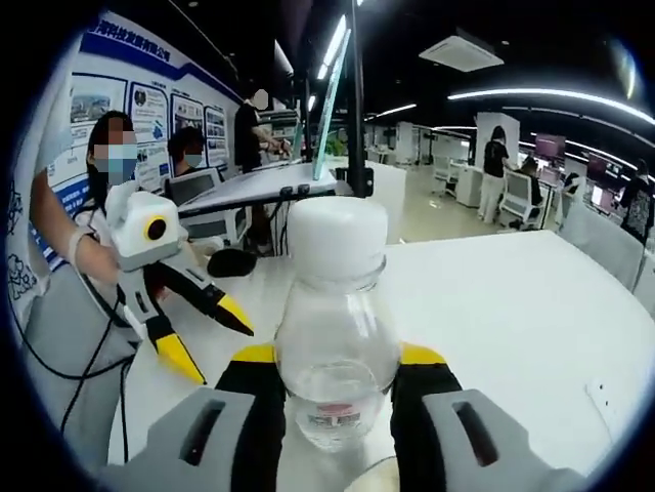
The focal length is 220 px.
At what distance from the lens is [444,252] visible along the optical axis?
413 millimetres

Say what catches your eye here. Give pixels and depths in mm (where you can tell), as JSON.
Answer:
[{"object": "desk", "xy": [256, 185]}, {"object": "table", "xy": [512, 308], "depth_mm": 247}, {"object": "bottle", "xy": [336, 338], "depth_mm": 65}]

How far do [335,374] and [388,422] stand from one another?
13.8 centimetres

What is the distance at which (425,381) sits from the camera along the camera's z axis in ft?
0.214

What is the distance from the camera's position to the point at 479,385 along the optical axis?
0.509 feet

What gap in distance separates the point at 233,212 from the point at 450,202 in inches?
151.97

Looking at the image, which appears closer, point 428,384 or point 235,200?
point 428,384

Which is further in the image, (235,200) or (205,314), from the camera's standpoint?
(235,200)

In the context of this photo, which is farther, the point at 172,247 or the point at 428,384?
the point at 172,247

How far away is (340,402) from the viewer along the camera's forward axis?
0.067 meters

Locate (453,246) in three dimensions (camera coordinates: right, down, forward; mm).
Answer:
(261, -8, 439)

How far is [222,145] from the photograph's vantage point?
3166 millimetres

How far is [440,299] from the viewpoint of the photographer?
0.287 metres

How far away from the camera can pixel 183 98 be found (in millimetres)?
1661

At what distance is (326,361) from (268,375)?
0.026m

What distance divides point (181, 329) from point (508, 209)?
3050mm

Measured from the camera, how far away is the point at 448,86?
3.019 m

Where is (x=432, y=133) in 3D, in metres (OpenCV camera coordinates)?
(2.316, -2.847, 4.389)
